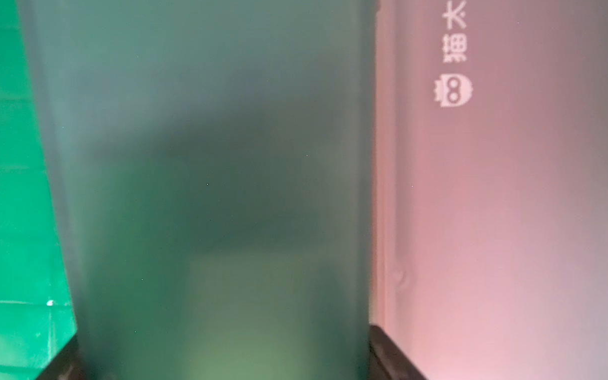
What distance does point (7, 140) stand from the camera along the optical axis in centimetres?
11.3

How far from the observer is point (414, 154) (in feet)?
0.360

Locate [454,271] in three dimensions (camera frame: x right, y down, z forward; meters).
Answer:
(0.044, 0.022, 0.115)

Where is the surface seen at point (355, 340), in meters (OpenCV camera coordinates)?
(0.010, 0.030, 0.079)

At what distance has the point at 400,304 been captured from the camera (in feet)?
0.380

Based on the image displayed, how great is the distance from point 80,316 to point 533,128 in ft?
0.423

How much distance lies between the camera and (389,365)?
0.271 ft

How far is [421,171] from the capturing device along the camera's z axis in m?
0.110

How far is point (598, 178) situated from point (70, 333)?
0.614 ft

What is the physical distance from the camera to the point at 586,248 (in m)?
0.117

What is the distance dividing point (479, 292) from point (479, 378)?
25 millimetres

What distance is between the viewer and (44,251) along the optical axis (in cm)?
12.1

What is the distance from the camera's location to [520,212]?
0.114 meters

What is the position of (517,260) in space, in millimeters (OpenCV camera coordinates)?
(61, 19, 116)

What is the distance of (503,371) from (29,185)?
174 millimetres

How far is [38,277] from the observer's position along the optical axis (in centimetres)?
12.2

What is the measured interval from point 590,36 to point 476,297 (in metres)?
0.078

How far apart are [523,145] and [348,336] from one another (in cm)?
7.6
